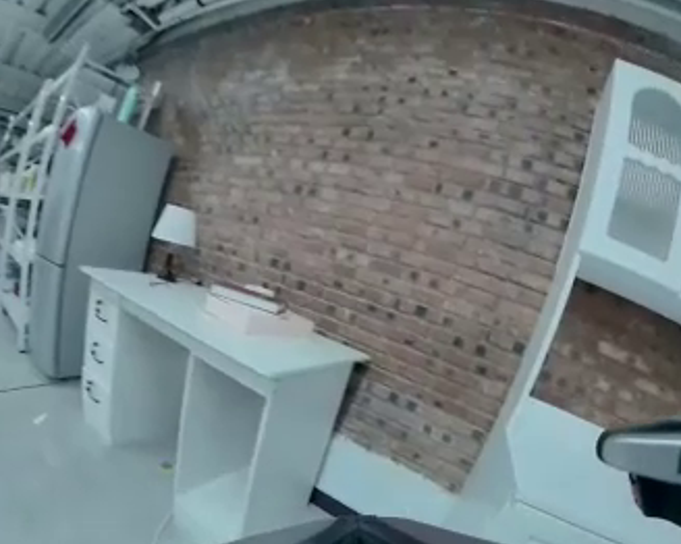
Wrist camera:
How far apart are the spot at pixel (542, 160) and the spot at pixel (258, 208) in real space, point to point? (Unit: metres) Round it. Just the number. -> 1.25
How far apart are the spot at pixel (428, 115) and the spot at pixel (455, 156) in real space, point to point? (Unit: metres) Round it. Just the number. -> 0.23
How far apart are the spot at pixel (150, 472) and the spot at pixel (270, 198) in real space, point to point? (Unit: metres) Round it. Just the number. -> 1.37
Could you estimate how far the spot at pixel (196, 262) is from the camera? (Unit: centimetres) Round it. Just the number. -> 174
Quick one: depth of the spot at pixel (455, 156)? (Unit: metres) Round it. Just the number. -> 1.22
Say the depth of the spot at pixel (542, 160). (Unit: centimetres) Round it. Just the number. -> 108
